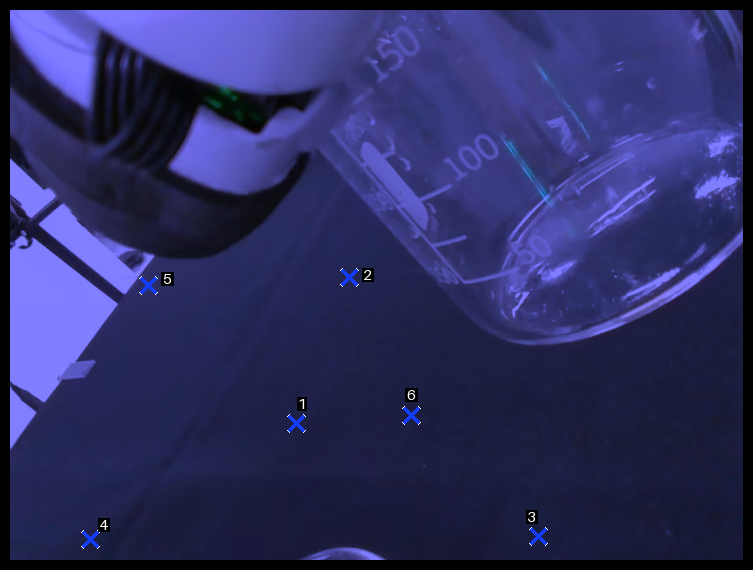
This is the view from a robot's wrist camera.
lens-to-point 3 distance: 0.271m
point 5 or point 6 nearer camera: Point 6
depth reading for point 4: 0.443m
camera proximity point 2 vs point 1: Point 1
